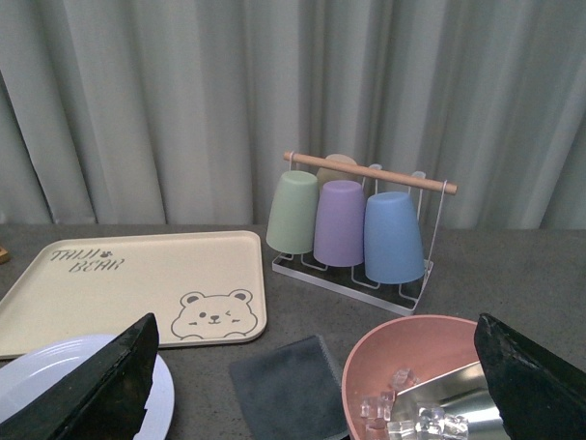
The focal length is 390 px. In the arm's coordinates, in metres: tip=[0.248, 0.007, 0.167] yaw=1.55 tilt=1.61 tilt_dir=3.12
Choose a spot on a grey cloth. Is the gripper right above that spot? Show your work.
Grey cloth: at (287, 391)
Spot straight below the gripper: below the image
Gap right in the image: about -0.006 m
Gap up in the image: about 0.218 m
Image right, in the arm's axes = (cos(yaw), sin(yaw)) = (cos(1.55), sin(1.55)) = (0.021, 1.000)
Image up, in the arm's axes = (-sin(yaw), cos(yaw)) = (-1.000, 0.021)
Move = gap right * image right + gap up * image up = -0.006 * (0.021, 1.000) + 0.218 * (-1.000, 0.021) = (-0.218, -0.001) m
Target = tip + move = (0.248, 0.007) + (-0.218, -0.001) = (0.030, 0.006) m
Length of the move = sqrt((-0.218)^2 + (-0.001)^2) = 0.218 m
Lined up (within 0.02 m)? 0.218 >= 0.02, so no
